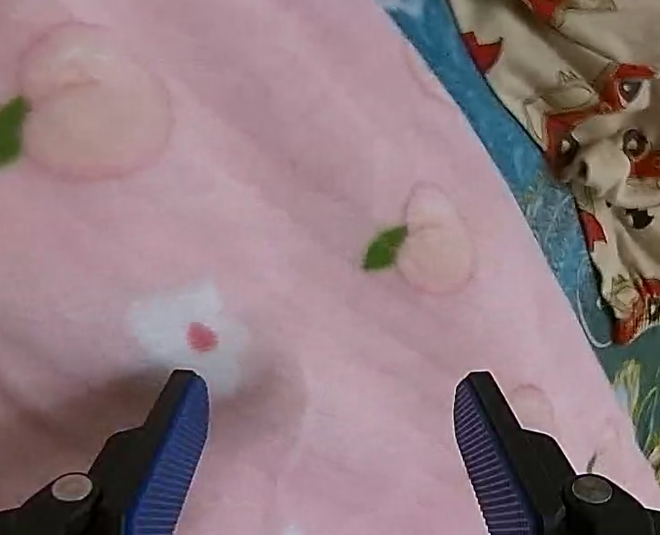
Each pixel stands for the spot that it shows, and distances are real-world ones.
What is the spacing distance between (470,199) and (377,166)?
0.05 meters

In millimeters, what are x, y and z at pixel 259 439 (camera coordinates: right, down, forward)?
(-19, 47, 144)

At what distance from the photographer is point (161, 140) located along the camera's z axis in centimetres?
12.9

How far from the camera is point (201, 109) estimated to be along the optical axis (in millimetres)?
137

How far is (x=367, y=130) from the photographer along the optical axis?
0.564 ft

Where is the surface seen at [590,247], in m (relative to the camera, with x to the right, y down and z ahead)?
(0.163, -0.011, 0.319)

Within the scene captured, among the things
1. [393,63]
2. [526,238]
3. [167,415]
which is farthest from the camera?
[526,238]

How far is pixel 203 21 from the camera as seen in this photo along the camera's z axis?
0.451ft

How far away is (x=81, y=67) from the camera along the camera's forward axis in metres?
0.12

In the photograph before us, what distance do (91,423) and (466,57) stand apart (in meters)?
0.23

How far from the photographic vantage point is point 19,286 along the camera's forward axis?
0.349 feet

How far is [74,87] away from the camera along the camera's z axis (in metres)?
0.11

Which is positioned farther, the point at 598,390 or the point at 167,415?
the point at 598,390

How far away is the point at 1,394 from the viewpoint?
0.339 feet

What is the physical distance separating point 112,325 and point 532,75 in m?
0.24

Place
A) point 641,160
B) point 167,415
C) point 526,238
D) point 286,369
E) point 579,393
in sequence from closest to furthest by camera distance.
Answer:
point 167,415 → point 286,369 → point 526,238 → point 579,393 → point 641,160

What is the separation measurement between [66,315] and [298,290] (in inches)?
2.55

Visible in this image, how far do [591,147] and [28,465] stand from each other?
0.996 ft

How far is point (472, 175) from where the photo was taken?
0.20m

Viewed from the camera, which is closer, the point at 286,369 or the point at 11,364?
the point at 11,364

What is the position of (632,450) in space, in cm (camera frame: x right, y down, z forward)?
(20.4, 12.6, 31.9)

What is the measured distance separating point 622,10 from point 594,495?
0.26 m

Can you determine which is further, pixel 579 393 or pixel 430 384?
pixel 579 393
